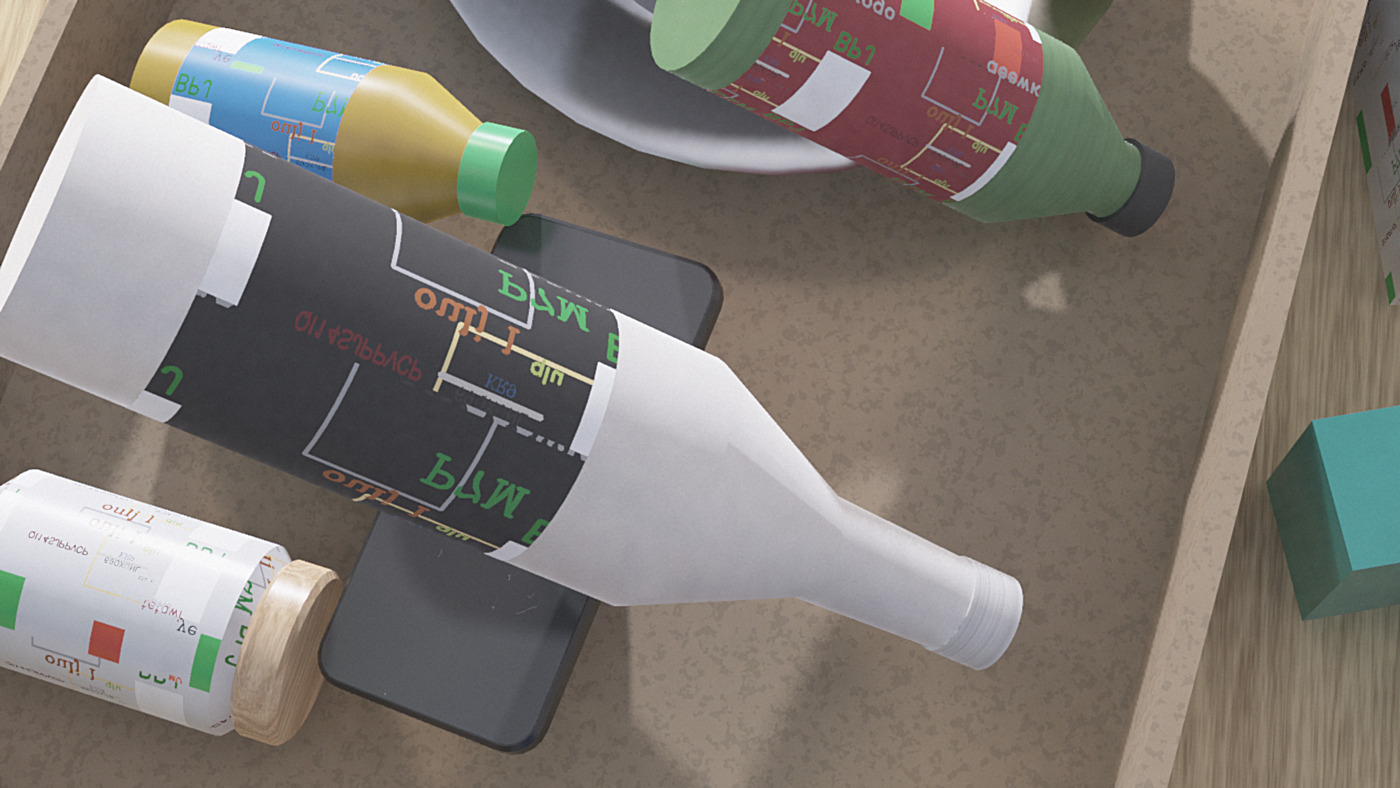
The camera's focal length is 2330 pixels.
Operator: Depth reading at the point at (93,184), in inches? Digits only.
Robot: 22.2
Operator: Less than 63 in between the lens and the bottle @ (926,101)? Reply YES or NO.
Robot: YES
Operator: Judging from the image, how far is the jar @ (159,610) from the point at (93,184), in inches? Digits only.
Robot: 6.7
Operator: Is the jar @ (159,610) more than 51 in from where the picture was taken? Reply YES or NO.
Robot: NO
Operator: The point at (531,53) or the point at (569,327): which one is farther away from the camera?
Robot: point at (531,53)
